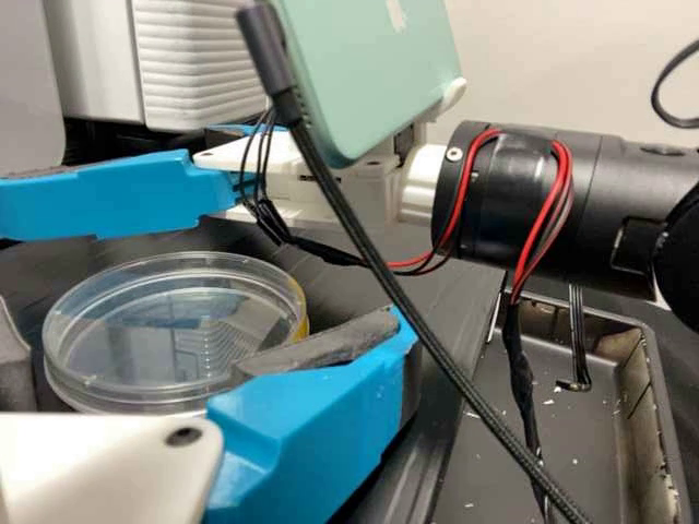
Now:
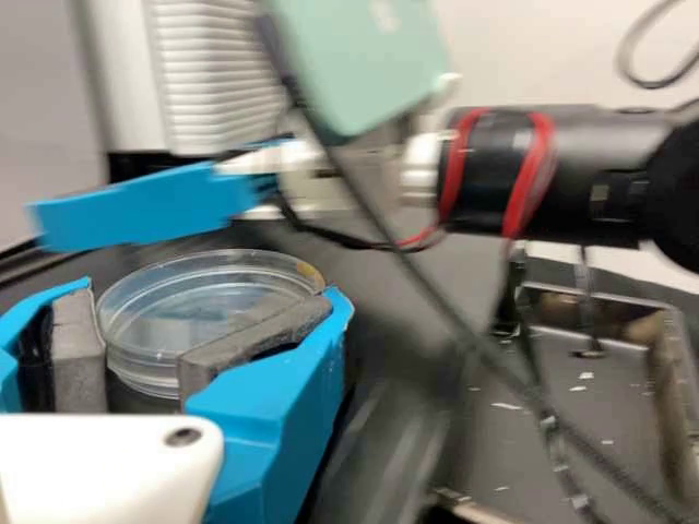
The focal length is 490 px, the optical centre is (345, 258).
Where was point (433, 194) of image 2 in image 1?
[434, 216]
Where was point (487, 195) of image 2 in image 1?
[496, 226]
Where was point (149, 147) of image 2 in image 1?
[116, 117]
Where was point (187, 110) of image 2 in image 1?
[165, 82]
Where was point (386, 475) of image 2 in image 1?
out of view
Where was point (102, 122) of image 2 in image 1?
[69, 86]
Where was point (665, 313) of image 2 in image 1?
[642, 332]
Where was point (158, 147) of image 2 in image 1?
[128, 118]
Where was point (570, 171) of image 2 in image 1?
[592, 214]
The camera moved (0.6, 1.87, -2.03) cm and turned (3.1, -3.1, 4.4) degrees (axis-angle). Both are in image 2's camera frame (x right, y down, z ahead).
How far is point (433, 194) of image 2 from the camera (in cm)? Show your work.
In image 1: (434, 216)
Lens distortion: small
With the camera's turn undone = (434, 216) rotated by (-3.1, 3.1, -4.4) degrees = (459, 234)
Shift in y = 234 - 194 = 40 px
Pixels from centre = 234 - 258 = -24 px
Depth = (focal length · move down - pixels from centre · move ahead) / shift = (490 · 1.87 - (-24) · (-2.03)) / 40 = (916.3 - 48.72) / 40 = 867.58 / 40 = 21.7 cm
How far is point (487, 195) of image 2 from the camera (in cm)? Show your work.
In image 1: (496, 226)
Lens distortion: small
With the camera's turn undone = (496, 226) rotated by (-3.1, 3.1, -4.4) degrees = (523, 240)
Shift in y = 240 - 195 = 45 px
Pixels from centre = 240 - 258 = -18 px
Depth = (focal length · move down - pixels from centre · move ahead) / shift = (490 · 1.87 - (-18) · (-2.03)) / 45 = (916.3 - 36.54) / 45 = 879.76 / 45 = 19.6 cm
